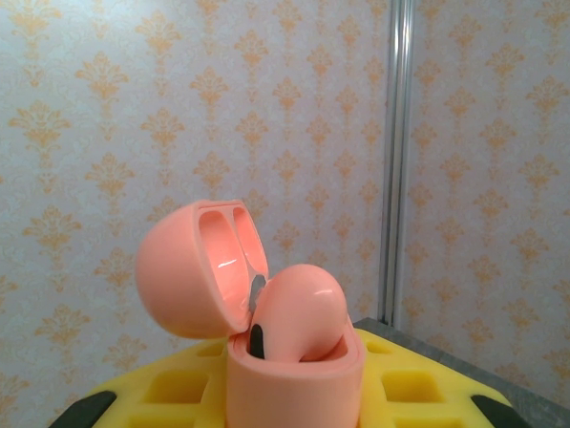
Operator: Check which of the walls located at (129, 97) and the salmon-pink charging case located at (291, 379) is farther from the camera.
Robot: the walls
